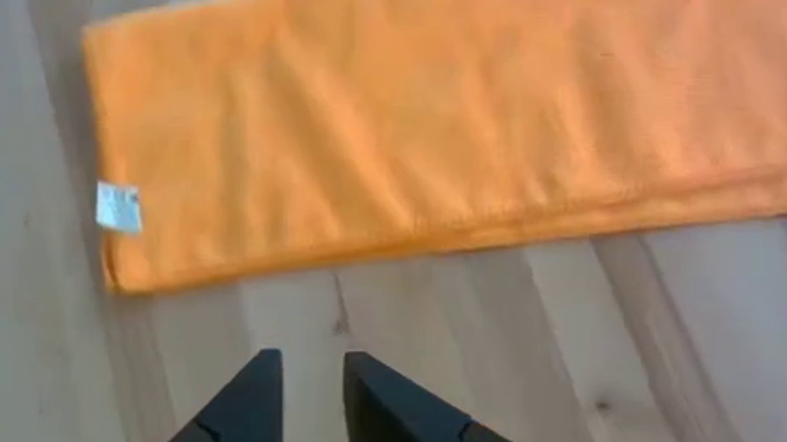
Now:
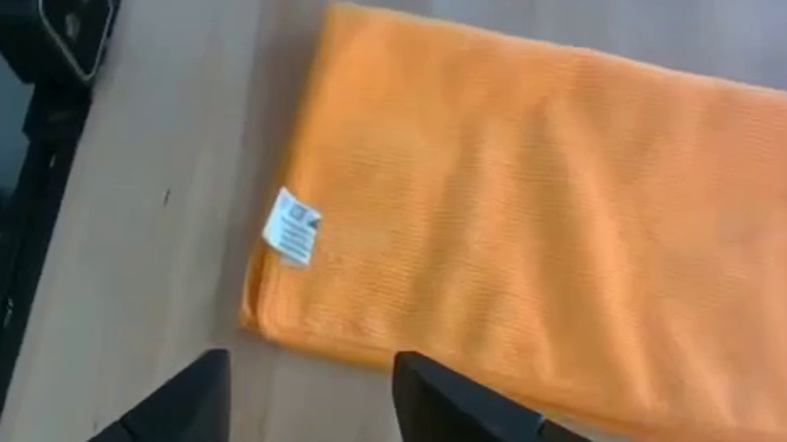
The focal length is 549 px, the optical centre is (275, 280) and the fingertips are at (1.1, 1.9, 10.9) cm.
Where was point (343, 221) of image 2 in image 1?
[156, 186]
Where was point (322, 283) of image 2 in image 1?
[157, 237]
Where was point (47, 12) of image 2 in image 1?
out of view
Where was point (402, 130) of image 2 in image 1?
[174, 101]
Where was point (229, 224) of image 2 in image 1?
[80, 222]
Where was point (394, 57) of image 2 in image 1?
[145, 50]
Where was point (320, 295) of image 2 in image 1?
[159, 246]
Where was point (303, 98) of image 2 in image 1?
[93, 108]
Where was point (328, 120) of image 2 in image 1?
[117, 117]
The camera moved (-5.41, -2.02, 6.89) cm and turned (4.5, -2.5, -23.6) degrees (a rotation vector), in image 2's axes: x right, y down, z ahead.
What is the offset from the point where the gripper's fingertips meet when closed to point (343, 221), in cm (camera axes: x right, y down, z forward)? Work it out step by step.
Same point in image 1: (156, 186)
Lens distortion: small
Without the rotation = (156, 186) rotated by (-4.5, 2.5, 23.6) degrees = (219, 195)
Disparity in x = 219 - 343 = -124 px
Pixels from centre = 219 - 275 = -56 px
Depth = (focal length * move right - pixels from centre * move ahead) / disparity = (549 * (-5.41) - (-56) * 6.89) / (-124) = (-2970.09 - (-385.84)) / (-124) = -2584.25 / (-124) = 20.8 cm
Right of the camera = (x - centre x) * depth / focal length = (343 - 275) * 20.8 / 549 = 2.6 cm
Down from the camera = (y - centre y) * depth / focal length = (221 - 280) * 20.8 / 549 = -2.2 cm
From the fingertips = (right, down, depth) - fingertips = (2.6, -2.2, 20.8) - (1.1, 1.9, 10.9) = (1.5, -4.1, 9.9) cm
Would closing now pinch that exact spot? no
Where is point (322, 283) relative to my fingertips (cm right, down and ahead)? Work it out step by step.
Same point in image 1: (157, 237)
Lens distortion: small
Without the rotation = (157, 237) rotated by (-4.5, 2.5, 23.6) degrees = (200, 241)
Disparity in x = 200 - 322 = -122 px
Pixels from centre = 200 - 275 = -75 px
Depth = (focal length * move right - pixels from centre * move ahead) / disparity = (549 * (-5.41) - (-75) * 6.89) / (-122) = (-2970.09 - (-516.75)) / (-122) = -2453.34 / (-122) = 20.1 cm
Right of the camera = (x - centre x) * depth / focal length = (322 - 275) * 20.1 / 549 = 1.7 cm
Down from the camera = (y - centre y) * depth / focal length = (283 - 280) * 20.1 / 549 = 0.1 cm
From the fingertips = (right, down, depth) - fingertips = (1.7, 0.1, 20.1) - (1.1, 1.9, 10.9) = (0.6, -1.8, 9.2) cm
Would closing now pinch that exact spot? no
